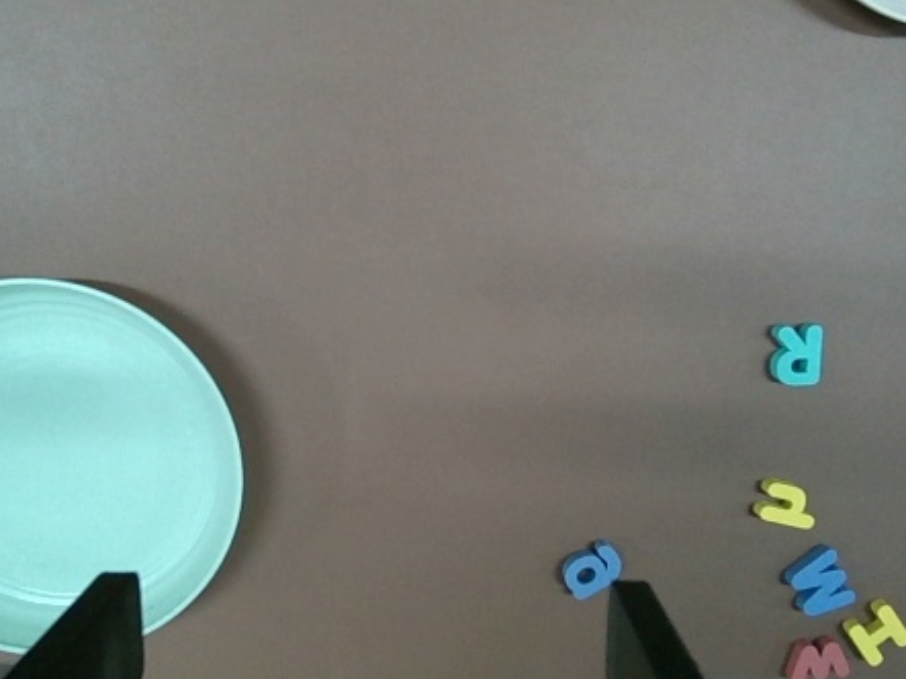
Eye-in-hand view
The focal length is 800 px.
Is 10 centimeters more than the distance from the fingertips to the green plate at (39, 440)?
no
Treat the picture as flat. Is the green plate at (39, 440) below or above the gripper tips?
above
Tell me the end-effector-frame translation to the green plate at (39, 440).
left 19.2 centimeters, down 2.4 centimeters and forward 24.7 centimeters
